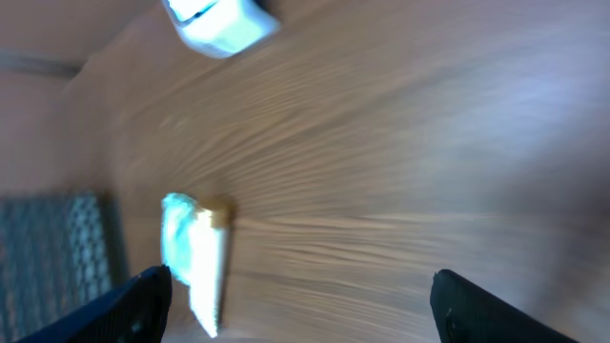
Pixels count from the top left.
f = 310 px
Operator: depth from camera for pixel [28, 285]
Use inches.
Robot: Approximately 20.7 in.
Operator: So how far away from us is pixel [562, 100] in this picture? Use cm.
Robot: Approximately 20.4 cm.
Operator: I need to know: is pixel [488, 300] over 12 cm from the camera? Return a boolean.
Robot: false
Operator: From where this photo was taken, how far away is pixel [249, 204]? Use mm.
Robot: Around 406 mm.
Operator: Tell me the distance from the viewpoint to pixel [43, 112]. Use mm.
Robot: Roughly 880 mm from the viewpoint.
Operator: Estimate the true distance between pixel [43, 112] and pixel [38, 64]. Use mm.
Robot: Estimated: 156 mm.
